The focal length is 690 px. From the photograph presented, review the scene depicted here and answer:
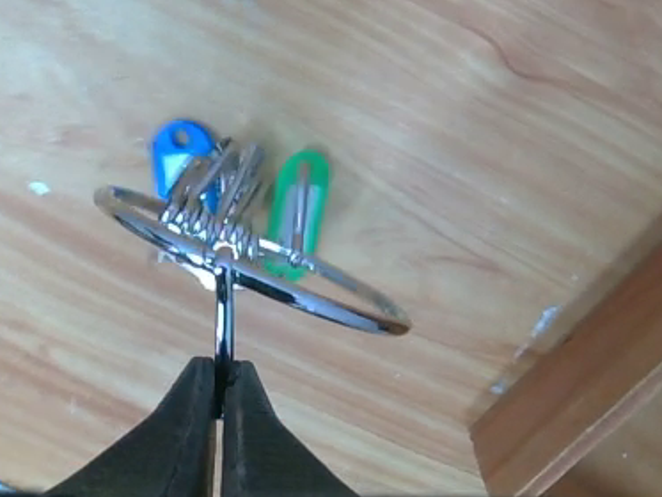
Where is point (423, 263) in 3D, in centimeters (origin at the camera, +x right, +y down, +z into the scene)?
(3.3, 0.6, 25.6)

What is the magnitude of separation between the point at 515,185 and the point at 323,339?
8.9 centimetres

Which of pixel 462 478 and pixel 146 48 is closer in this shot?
pixel 146 48

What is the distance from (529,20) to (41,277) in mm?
193

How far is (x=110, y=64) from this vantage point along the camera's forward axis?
9.02 inches

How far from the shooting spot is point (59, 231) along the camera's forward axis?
24.9cm

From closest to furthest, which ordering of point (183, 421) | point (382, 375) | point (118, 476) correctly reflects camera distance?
point (118, 476), point (183, 421), point (382, 375)

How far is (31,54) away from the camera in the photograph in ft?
0.74

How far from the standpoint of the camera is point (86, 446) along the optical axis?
28.2cm

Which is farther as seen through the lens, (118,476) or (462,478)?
(462,478)

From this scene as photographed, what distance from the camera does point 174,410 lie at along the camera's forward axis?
0.11 metres

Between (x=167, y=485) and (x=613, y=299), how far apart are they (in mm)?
216

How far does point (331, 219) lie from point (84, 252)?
0.305 feet

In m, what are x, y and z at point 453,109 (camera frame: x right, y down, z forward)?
(0.040, -0.046, 0.238)

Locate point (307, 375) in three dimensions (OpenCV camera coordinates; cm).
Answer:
(-0.9, 5.0, 27.2)

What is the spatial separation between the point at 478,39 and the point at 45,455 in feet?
0.78

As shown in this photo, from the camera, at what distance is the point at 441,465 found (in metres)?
0.29

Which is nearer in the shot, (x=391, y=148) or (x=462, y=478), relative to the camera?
(x=391, y=148)

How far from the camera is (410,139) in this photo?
0.790ft

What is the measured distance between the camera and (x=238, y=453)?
0.295 ft

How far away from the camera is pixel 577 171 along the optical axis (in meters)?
0.25

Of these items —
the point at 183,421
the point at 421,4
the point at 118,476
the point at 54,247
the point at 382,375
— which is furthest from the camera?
the point at 382,375

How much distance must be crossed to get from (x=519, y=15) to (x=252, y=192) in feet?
0.33
